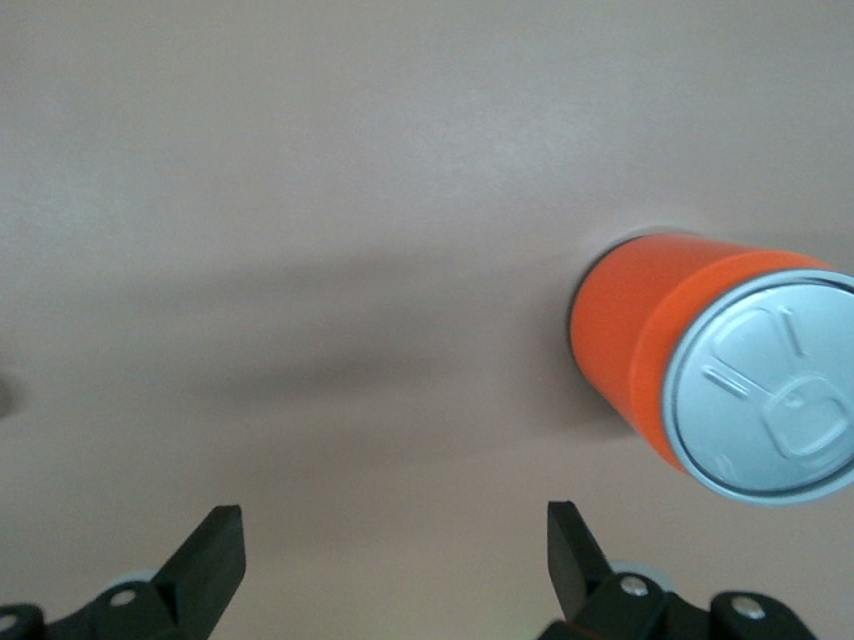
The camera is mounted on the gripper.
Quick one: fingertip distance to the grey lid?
28.3 cm

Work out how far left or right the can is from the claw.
right: 19.5 cm

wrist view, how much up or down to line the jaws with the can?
up: 2.7 cm

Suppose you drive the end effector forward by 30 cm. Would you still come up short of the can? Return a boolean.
false

